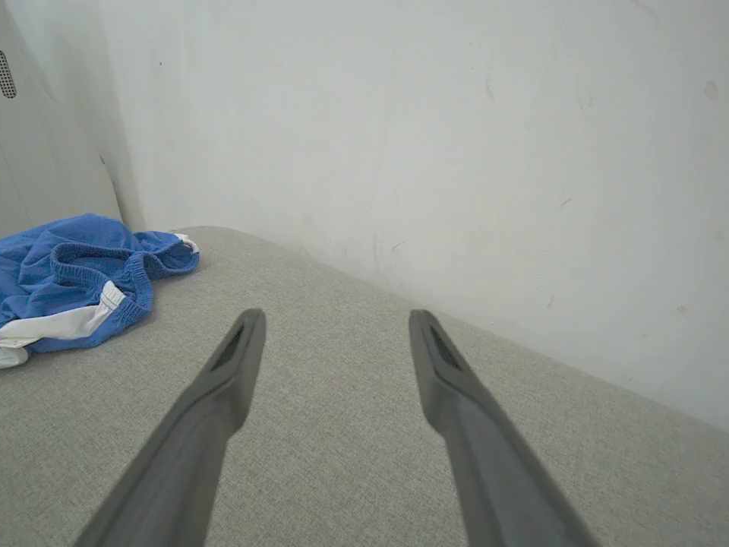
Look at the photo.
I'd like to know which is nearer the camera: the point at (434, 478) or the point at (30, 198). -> Out of the point at (434, 478) and the point at (30, 198), closest to the camera is the point at (434, 478).
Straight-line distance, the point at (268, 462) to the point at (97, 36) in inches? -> Taking depth into account, the point at (268, 462) and the point at (97, 36) are 39.4in apart.
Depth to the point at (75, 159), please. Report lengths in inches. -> The photo places the point at (75, 159) at a depth of 32.3in.
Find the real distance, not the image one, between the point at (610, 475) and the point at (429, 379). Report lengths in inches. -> A string stretched from the point at (610, 475) to the point at (429, 379) would measure 10.4in.
